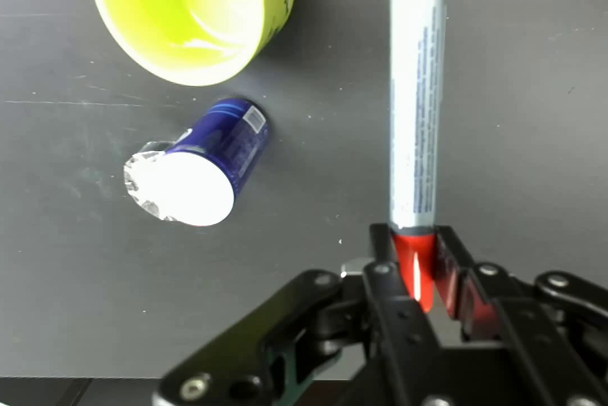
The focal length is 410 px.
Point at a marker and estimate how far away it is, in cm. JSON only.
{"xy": [418, 18], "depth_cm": 13.2}
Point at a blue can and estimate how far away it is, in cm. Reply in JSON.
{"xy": [208, 162], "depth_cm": 24.5}
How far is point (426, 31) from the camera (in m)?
0.134
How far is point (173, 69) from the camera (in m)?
0.228
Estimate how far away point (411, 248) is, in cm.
16.1
